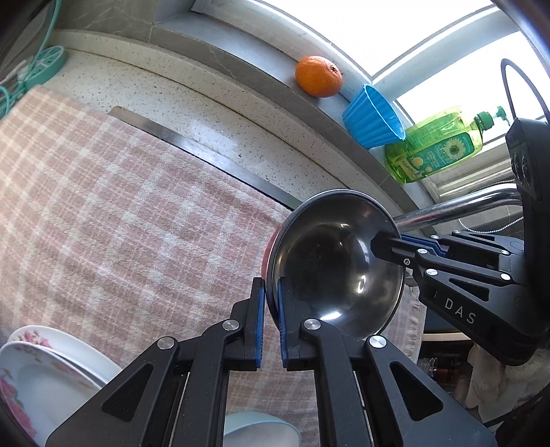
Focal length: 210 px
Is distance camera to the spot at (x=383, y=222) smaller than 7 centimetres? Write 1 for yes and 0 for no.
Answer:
0
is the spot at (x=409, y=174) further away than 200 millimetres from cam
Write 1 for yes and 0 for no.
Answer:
1
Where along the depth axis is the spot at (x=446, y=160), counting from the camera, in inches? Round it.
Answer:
11 inches
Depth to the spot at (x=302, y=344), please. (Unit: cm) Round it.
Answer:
7 centimetres
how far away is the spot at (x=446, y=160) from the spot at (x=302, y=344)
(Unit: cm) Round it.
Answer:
40 centimetres
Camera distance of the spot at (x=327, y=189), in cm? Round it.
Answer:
37 centimetres
